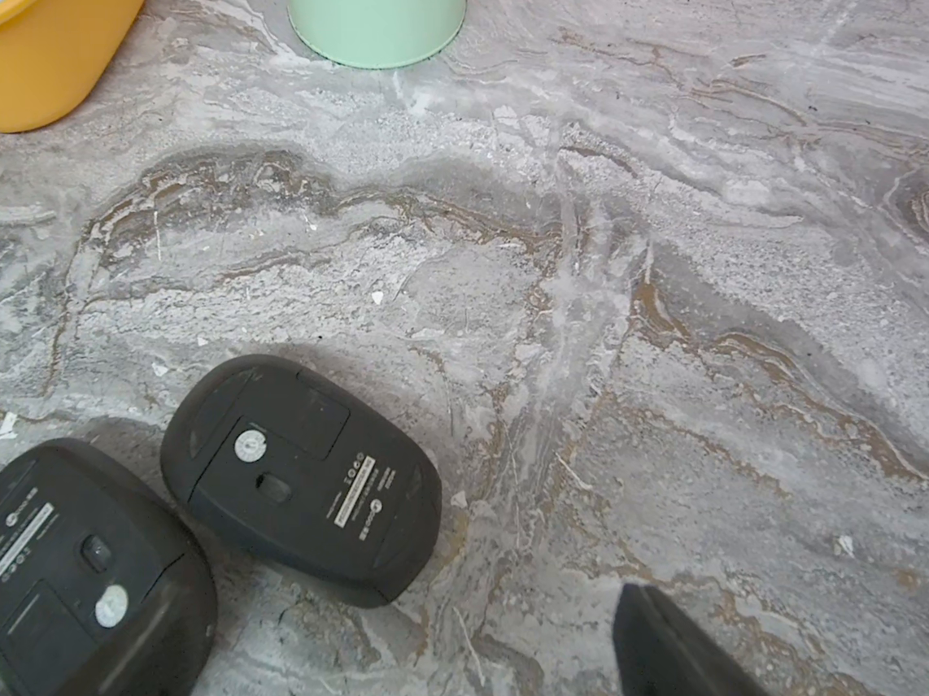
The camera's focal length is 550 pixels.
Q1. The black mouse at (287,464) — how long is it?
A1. About 99 mm, I think.

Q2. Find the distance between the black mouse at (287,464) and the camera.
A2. The depth is 186 mm.

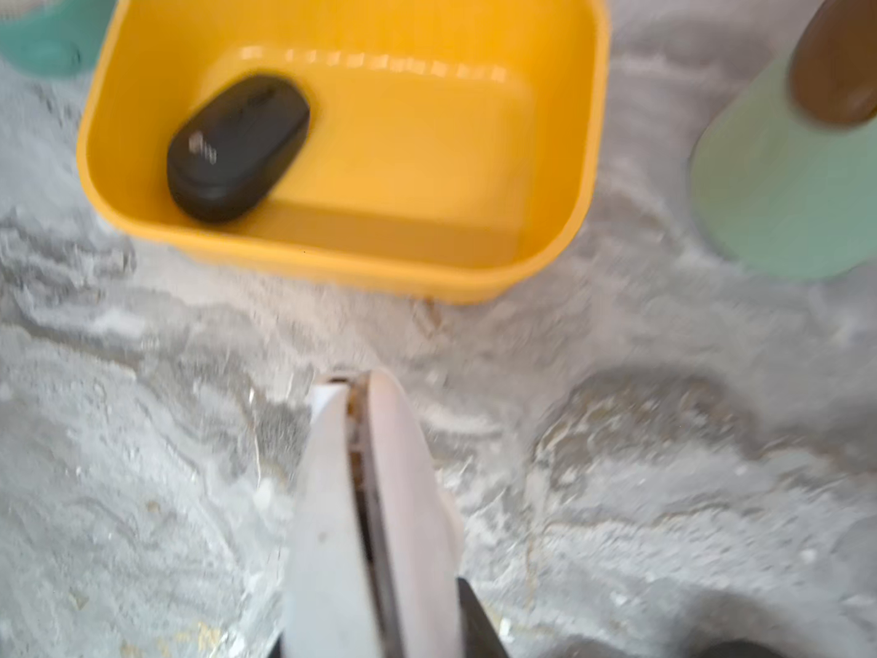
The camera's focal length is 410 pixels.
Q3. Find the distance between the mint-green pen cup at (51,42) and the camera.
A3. The depth is 281 mm.

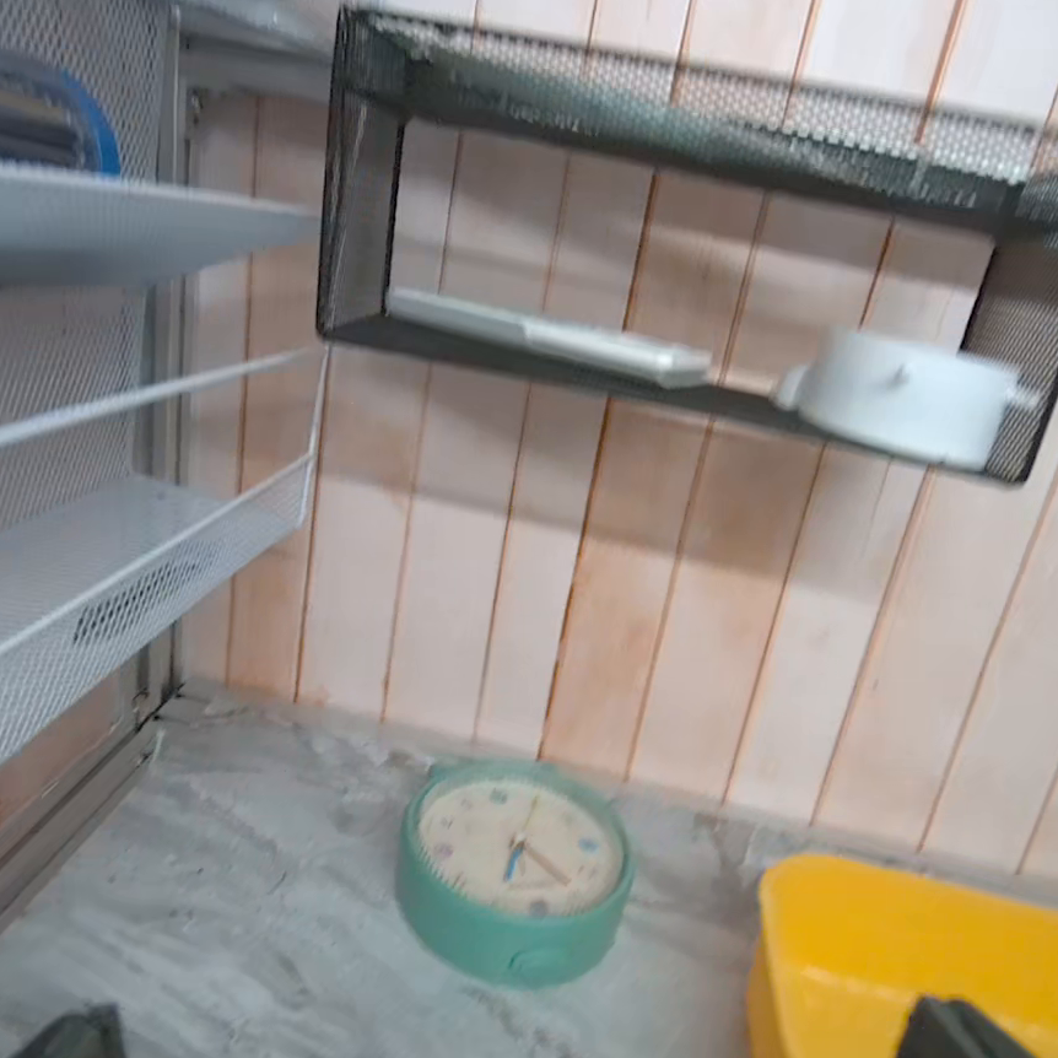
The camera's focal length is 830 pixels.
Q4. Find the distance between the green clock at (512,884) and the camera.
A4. The depth is 396 mm.

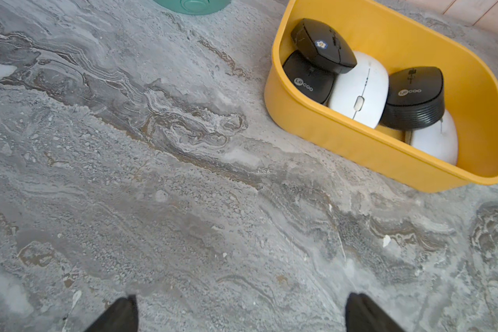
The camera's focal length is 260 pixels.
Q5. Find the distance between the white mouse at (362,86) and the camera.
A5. The depth is 276 mm.

